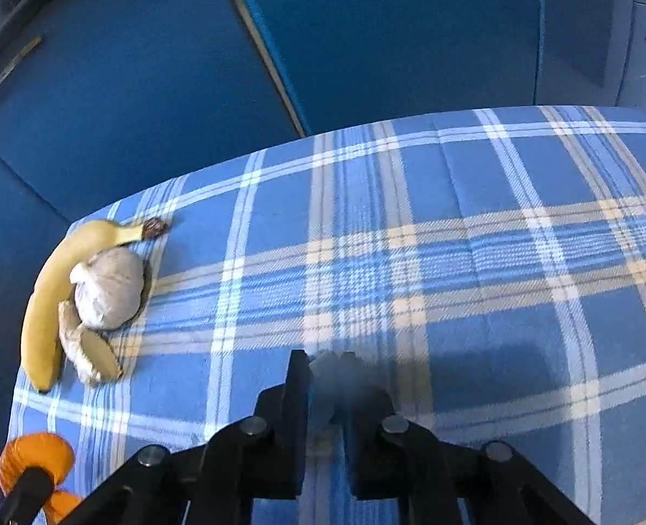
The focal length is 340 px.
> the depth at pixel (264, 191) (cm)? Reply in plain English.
The range from the camera to pixel (264, 191) is 19.5cm.
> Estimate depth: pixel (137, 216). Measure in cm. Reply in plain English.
Measured from the camera, pixel (137, 216) is 23.5cm away.
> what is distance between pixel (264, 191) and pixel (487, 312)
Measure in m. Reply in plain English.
Taking depth into account, pixel (264, 191) and pixel (487, 312) are 0.140m apart.
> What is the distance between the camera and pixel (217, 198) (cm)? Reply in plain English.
Along the camera's viewing axis, pixel (217, 198) is 20.7cm out.
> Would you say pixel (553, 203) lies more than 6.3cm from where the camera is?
Yes.
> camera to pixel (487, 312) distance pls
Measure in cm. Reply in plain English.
From the viewpoint of this photo, pixel (487, 312) is 12.0cm away.
